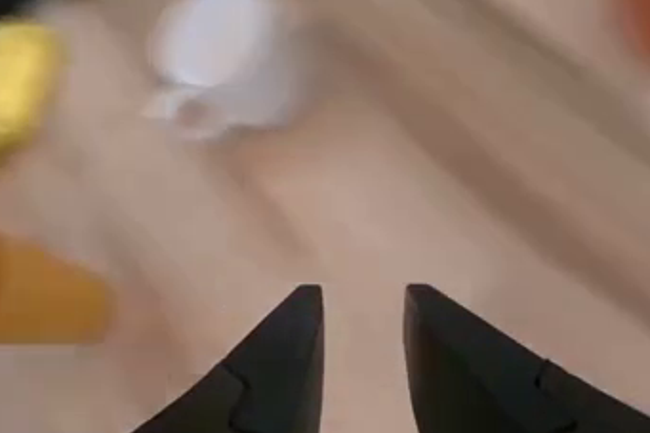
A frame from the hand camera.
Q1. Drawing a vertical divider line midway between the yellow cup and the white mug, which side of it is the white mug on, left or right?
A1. right

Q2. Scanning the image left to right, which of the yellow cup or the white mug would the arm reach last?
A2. the white mug

